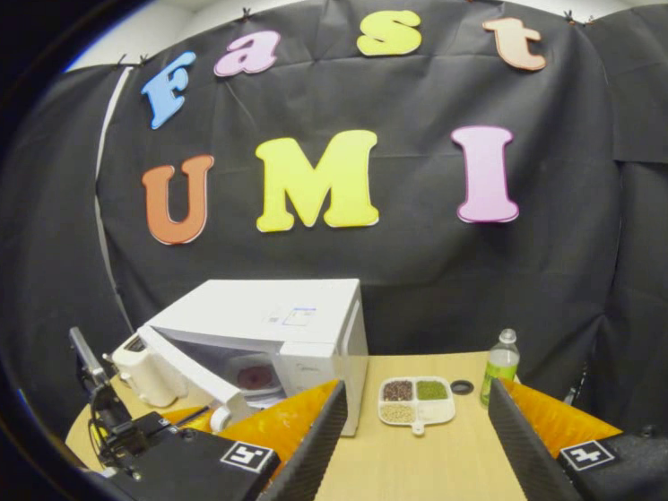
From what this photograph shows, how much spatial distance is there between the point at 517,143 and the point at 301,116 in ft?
1.974

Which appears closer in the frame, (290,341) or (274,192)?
(290,341)

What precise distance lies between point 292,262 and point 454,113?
0.649 metres

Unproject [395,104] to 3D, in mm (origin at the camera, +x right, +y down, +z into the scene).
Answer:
(139, -458, 681)

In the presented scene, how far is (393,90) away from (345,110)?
5.75 inches

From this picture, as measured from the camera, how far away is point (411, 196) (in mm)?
716

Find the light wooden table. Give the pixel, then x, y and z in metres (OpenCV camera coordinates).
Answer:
[422,491], at (0.103, 0.426, 0.278)

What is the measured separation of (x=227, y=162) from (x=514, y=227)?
825 mm

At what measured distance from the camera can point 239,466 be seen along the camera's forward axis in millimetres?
59

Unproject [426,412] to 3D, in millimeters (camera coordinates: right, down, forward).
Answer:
(163, 363, 458)

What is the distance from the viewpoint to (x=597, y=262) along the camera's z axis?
57.7 centimetres

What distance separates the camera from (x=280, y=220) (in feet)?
2.636

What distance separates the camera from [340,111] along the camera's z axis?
718mm

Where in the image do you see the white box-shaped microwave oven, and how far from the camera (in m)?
(279, 321), 0.476 m

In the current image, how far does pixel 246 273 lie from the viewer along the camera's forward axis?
0.842 m

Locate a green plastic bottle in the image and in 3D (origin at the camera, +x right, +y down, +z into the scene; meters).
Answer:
[499,367], at (0.285, 0.236, 0.407)

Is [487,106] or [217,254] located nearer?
[487,106]

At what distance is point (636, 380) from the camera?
381 mm

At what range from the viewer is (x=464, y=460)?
1.062 feet
